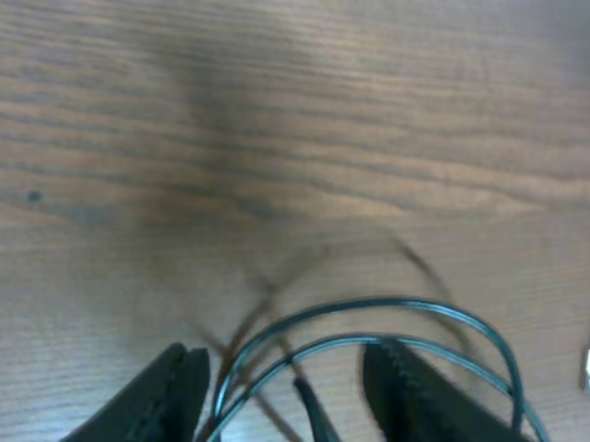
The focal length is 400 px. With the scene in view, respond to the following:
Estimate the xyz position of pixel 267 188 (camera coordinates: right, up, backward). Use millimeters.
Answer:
(-15, 17, -214)

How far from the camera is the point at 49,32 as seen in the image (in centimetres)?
19.6

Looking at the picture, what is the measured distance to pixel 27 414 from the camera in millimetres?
162

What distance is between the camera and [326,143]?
23.0 centimetres

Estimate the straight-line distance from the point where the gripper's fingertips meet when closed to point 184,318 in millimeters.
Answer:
106

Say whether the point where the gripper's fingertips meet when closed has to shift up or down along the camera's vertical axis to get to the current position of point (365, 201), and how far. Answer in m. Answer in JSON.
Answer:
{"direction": "up", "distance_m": 0.045}

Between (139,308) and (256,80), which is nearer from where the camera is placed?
(139,308)

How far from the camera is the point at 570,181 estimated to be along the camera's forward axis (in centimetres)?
28.0

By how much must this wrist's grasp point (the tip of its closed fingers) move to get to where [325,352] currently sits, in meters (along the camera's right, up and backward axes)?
(0.019, -0.034, -0.111)

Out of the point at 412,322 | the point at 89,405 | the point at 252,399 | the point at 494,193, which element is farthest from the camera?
the point at 494,193

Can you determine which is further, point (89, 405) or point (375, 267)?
point (375, 267)

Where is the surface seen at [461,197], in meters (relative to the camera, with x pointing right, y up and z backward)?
(0.103, 0.015, -0.250)

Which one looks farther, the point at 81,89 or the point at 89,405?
the point at 81,89

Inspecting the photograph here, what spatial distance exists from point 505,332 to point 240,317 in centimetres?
16.0

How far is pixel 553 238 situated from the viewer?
0.872 feet

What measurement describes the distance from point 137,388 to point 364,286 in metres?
0.165

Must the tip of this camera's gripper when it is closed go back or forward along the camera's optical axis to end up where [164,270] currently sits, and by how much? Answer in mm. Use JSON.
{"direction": "forward", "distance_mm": 95}

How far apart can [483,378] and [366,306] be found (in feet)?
0.272

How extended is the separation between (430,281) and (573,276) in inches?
4.29

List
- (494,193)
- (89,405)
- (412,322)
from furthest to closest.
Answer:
1. (494,193)
2. (412,322)
3. (89,405)

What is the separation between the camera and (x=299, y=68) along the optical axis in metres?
0.235

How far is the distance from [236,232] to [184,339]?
0.189 ft

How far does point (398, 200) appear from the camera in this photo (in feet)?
0.775

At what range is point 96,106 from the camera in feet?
0.643

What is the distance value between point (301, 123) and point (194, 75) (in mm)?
64

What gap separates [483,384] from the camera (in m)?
0.229

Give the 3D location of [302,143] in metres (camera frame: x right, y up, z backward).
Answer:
(0.004, 0.044, -0.226)
